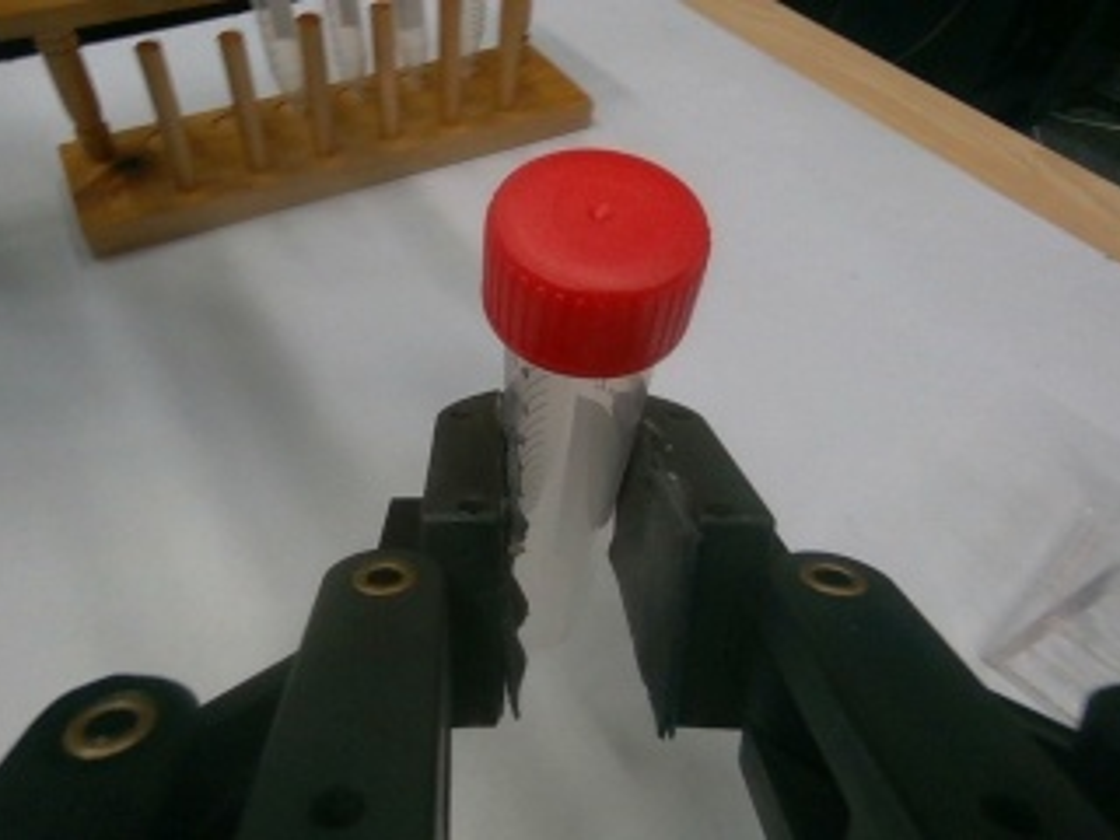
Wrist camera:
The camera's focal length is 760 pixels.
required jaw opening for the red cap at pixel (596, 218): 1.6 centimetres
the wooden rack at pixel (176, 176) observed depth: 31.4 centimetres
